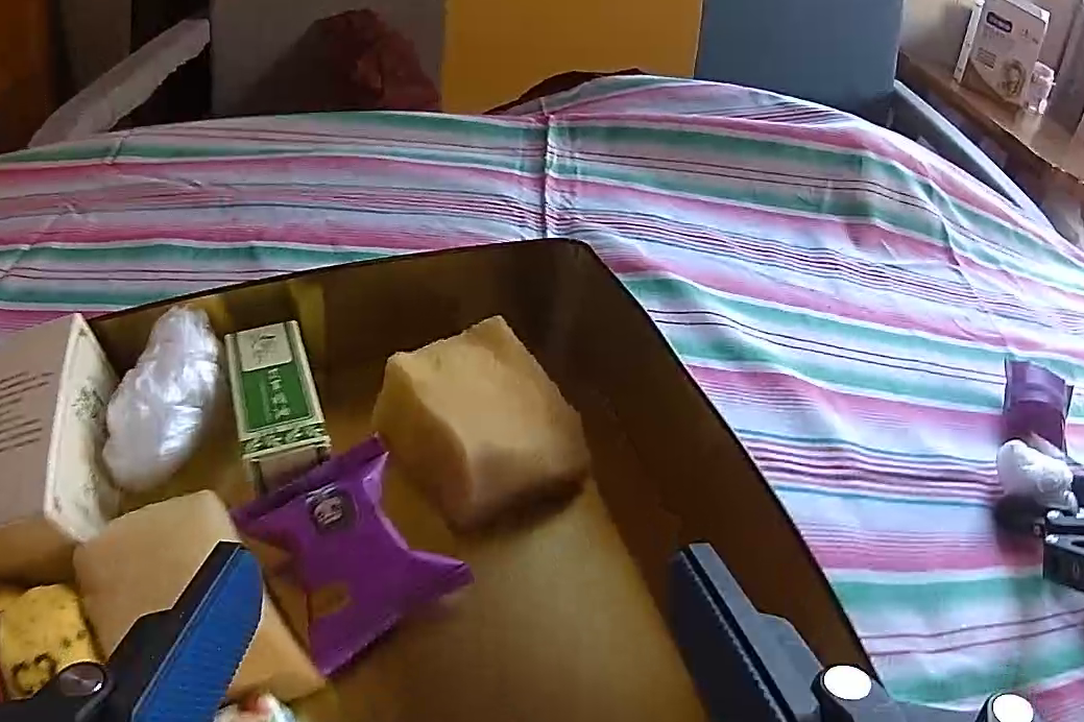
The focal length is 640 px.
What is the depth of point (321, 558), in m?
0.184
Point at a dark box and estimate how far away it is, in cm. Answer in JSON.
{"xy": [706, 418], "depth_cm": 21.1}
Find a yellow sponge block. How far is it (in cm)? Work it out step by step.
Location: (487, 418)
Edges: (441, 339), (514, 516)
Size in pixels = √((514 - 441)² + (516 - 339)²) = 191 px
Actual size ≈ 7.2 cm
Depth = focal length · actual size / size in pixels = 640 · 7.2 / 191 = 24.1 cm
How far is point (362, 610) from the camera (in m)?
0.182
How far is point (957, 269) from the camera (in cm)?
40.2
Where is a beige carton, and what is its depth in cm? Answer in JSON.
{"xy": [28, 450], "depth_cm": 18.2}
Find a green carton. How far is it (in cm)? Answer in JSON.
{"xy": [273, 392], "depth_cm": 23.0}
